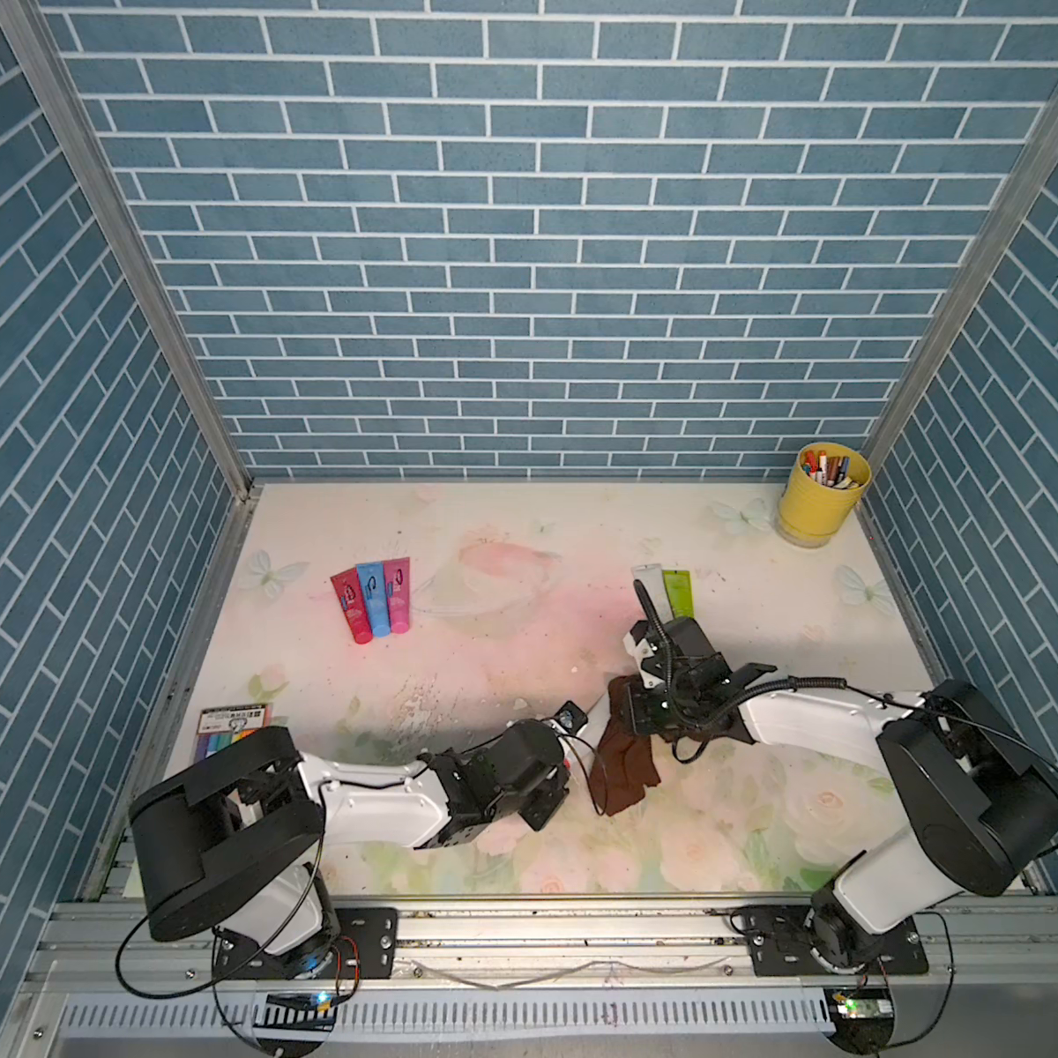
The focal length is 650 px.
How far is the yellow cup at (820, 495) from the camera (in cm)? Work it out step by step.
Opposite edges: (784, 483), (855, 507)
Actual size ~ 11.7 cm
Size in pixels = sqrt((855 - 784)**2 + (507 - 483)**2) = 75 px
Depth = focal length * actual size / size in pixels = 650 * 11.7 / 75 = 101.4 cm
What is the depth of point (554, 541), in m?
1.149
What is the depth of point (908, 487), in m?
1.129
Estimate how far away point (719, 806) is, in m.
0.859
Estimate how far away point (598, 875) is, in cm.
80.4
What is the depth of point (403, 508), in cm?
120.8
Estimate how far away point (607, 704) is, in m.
0.935
